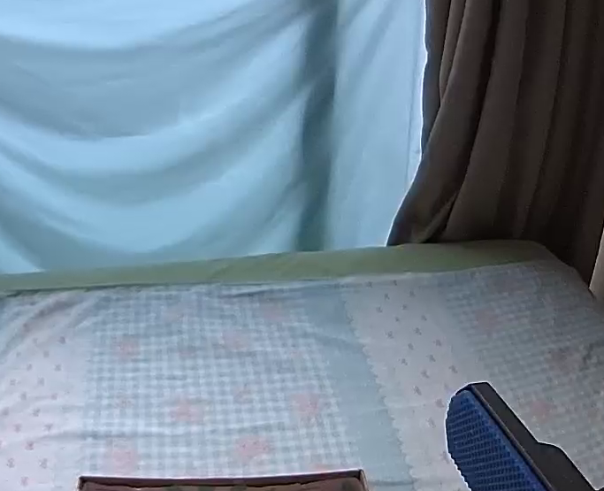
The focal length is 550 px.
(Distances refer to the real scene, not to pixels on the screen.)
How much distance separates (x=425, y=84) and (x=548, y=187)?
15.02 inches

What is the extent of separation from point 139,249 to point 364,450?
0.745 metres

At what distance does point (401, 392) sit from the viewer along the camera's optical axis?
0.778m

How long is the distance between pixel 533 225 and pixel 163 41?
89.1 cm

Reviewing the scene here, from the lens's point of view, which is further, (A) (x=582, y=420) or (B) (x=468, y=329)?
(B) (x=468, y=329)

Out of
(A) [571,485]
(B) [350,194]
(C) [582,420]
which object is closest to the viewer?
(A) [571,485]

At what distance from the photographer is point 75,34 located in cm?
93.0

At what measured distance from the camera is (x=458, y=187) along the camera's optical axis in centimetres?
105.5

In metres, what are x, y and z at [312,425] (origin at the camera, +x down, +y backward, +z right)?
(0.245, -0.718, 0.019)

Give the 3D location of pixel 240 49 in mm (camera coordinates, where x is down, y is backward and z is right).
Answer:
(-387, -1023, -115)

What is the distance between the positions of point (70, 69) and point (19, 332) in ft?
1.707

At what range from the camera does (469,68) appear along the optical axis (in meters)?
0.898

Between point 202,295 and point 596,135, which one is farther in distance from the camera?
point 596,135

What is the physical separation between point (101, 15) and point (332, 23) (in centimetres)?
45.7

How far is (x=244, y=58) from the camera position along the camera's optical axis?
3.392ft

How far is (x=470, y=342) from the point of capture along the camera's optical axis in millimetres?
864

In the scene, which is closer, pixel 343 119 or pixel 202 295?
pixel 202 295

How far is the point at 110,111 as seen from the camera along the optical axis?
3.376 ft

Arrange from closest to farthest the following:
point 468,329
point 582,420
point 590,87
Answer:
point 582,420, point 468,329, point 590,87

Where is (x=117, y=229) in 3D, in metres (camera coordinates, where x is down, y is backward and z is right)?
(-0.036, -1.172, -0.412)

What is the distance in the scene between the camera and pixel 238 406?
0.740 metres

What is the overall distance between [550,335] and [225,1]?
0.853m

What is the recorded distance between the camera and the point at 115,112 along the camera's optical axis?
103.4 centimetres
